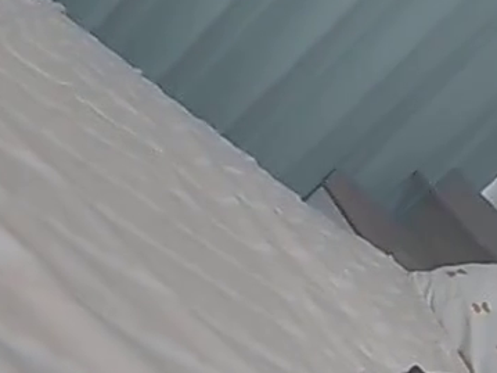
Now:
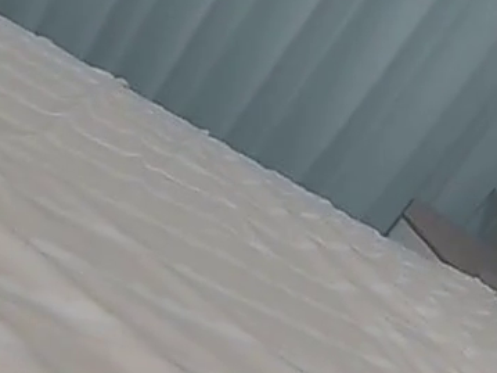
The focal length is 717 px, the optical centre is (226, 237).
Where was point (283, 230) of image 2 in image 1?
[207, 182]
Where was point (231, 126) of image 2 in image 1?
[164, 70]
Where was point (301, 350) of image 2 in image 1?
[216, 308]
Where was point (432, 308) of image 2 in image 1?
[346, 280]
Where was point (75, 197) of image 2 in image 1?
out of view
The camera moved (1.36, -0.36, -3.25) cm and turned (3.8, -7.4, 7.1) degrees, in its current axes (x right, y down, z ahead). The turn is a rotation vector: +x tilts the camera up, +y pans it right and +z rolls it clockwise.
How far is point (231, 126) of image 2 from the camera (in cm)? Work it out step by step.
Same point in image 1: (164, 70)
Lens distortion: small
With the camera's turn undone = (164, 70) rotated by (-3.8, 7.4, -7.1) degrees = (240, 123)
Shift in x = 240 − 231 = 9 px, too small to triangulate
Depth by eye ≈ 155.6 cm
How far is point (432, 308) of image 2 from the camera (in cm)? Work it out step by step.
Same point in image 1: (346, 280)
Lens distortion: too large to triangulate
Depth by eye ≈ 107.6 cm
